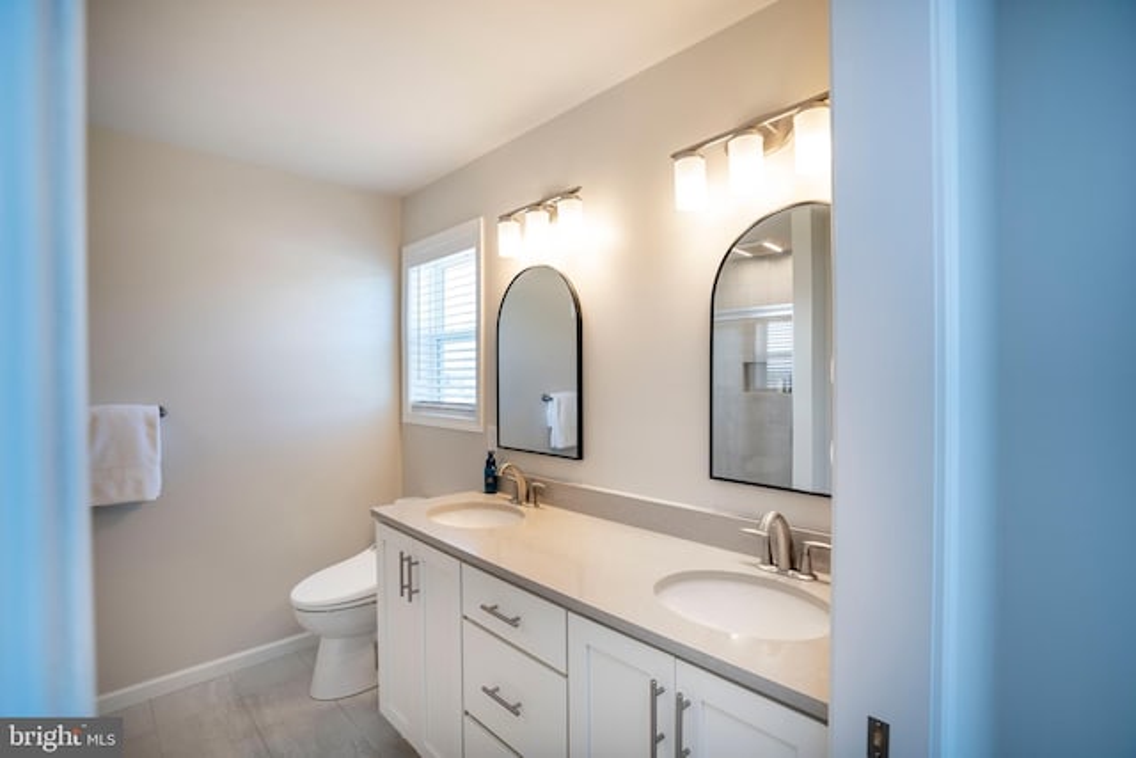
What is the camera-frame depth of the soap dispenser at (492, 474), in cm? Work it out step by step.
Opposite edges: (491, 450), (491, 494)
True span across the line of sight ≈ 19.3 cm
Span in the image = 494 - 450 = 44 px
Focal length ≈ 530 px
Distance from the camera = focal length · true span / span in the image = 530 · 19.3 / 44 = 232.5 cm
